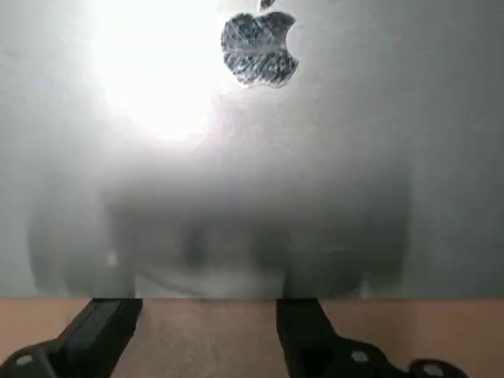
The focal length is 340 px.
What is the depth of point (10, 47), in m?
0.146
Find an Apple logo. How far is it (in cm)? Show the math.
Pixel: (257, 57)
Edges: (257, 16), (261, 83)
Size in pixels = sqrt((261 - 257)**2 + (83 - 16)**2) = 67 px
True size ~ 2.8 cm
Distance from the camera = focal length * true size / size in pixels = 340 * 2.8 / 67 = 14.2 cm
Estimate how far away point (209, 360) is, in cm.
16.4
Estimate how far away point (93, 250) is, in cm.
15.8
